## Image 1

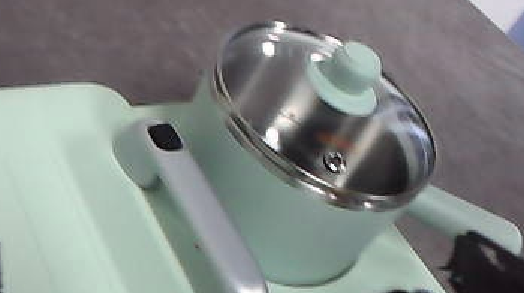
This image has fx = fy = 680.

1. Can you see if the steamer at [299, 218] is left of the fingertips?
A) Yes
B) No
B
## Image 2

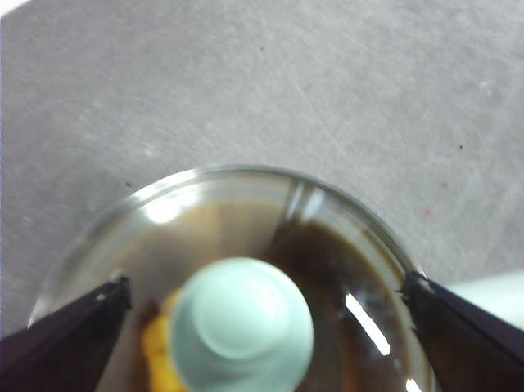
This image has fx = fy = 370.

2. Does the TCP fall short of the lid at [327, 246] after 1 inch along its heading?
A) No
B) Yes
B
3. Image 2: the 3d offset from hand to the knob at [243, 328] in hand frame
Left: 0.3 inches / down: 0.1 inches / back: 0.7 inches
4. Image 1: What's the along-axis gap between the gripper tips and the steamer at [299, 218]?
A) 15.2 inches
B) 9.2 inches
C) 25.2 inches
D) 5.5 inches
B
